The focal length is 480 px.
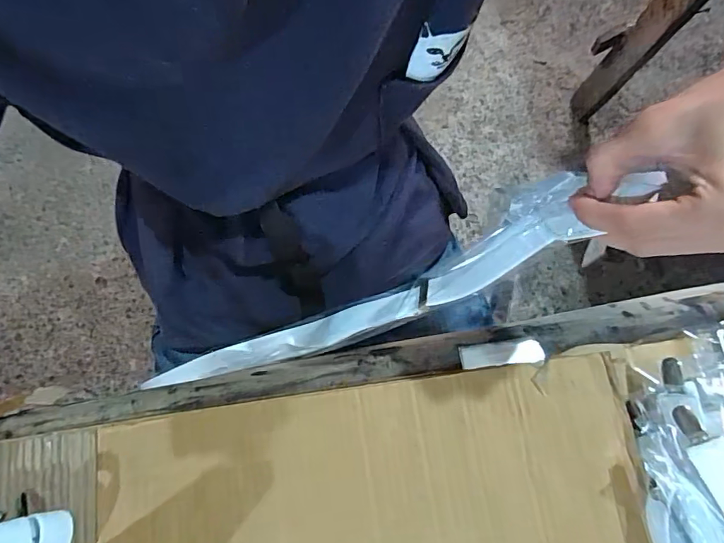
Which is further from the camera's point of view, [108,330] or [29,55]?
[108,330]

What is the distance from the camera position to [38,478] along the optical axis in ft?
1.181

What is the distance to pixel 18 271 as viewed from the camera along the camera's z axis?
1200mm

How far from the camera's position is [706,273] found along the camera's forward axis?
3.496 feet

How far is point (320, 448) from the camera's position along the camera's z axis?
0.374 m

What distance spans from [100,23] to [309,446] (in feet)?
1.004

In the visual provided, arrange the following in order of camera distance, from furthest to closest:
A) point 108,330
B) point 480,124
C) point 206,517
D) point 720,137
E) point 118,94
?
point 480,124 > point 108,330 > point 206,517 > point 118,94 > point 720,137

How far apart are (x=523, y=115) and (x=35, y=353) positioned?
1.407 m

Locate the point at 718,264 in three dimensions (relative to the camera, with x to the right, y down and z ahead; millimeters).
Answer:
(766, -14, 1025)

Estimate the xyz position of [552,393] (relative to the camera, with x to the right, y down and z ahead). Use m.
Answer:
(0.150, 0.096, 0.375)

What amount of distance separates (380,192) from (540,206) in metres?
0.176

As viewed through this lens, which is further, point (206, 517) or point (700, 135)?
point (206, 517)

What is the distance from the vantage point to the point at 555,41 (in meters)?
1.385

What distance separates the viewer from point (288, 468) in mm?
370

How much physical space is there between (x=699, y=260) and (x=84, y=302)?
1464 millimetres

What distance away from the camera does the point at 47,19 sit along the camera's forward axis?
20.9cm

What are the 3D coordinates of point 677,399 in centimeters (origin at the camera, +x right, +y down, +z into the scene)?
(23.7, 9.7, 35.9)

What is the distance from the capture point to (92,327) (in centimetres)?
116.8

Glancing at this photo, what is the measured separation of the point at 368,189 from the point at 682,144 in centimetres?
25.3

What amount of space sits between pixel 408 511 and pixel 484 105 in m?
1.215

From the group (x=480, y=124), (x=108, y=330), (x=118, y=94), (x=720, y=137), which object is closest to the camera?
(x=720, y=137)

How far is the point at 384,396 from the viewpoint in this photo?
38.4 cm

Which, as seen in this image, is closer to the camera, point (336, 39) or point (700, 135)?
point (700, 135)
